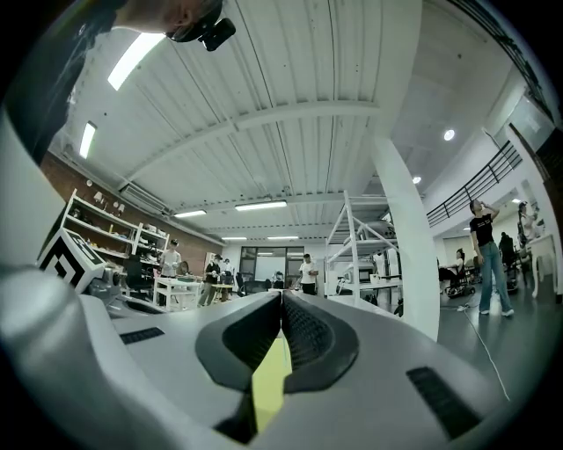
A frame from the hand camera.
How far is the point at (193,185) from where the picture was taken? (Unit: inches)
About 105.8 in from the camera.
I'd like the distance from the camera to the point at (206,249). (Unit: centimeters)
539.5 cm from the camera.
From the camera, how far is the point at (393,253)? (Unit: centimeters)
Looks like 522.9 cm.
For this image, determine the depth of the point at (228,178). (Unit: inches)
Roughly 99.7 in from the viewpoint.
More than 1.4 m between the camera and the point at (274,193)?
Yes
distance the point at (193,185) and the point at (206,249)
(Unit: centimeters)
Best guess: 360.0 cm.
